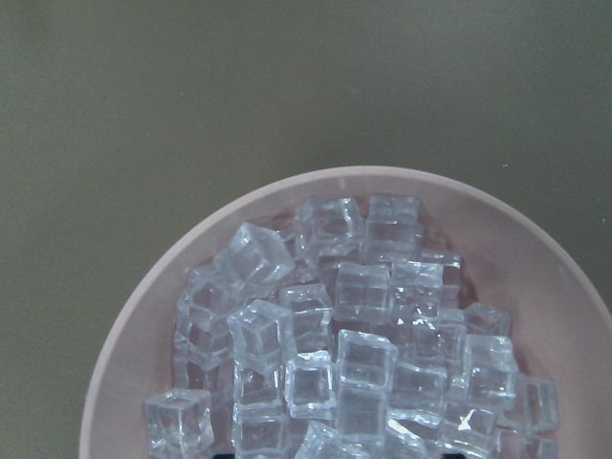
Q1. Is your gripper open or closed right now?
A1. I can't tell, because my gripper's fingers can't be clearly seen in this view.

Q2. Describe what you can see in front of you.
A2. A round, pale pinkish container sits on a plain, dull grey-brown surface. It holds a pile of clear cubes that look like ice, and its lower part is cut off by the bottom of the view.

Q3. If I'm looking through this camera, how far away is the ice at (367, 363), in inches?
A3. 7.5in

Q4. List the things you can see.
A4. I can see many clear, ice-like cubes, a round pale pink container and a plain grey-brown surface.

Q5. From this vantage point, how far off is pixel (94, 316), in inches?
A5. 9.8in

